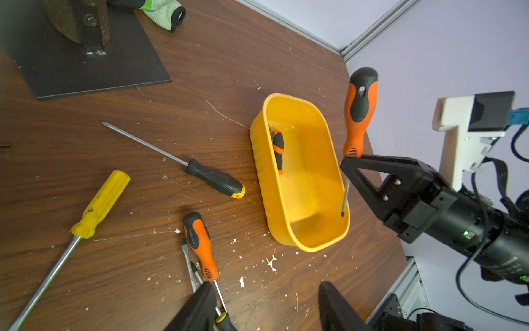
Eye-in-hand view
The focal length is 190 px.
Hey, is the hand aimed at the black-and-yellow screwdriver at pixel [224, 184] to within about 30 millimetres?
No
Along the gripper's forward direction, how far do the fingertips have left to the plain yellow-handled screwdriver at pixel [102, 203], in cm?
9.5 centimetres
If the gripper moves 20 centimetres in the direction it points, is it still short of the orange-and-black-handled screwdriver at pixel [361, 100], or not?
No
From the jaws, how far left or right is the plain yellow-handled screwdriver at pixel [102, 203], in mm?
165 millimetres left
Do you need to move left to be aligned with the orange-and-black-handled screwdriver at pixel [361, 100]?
No
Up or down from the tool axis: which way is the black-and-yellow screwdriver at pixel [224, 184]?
Down
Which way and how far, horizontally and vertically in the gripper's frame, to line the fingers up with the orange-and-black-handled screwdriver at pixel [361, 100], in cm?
10.4 centimetres right / 6.8 centimetres up
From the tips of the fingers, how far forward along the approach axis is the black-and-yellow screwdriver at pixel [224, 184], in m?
0.171 metres
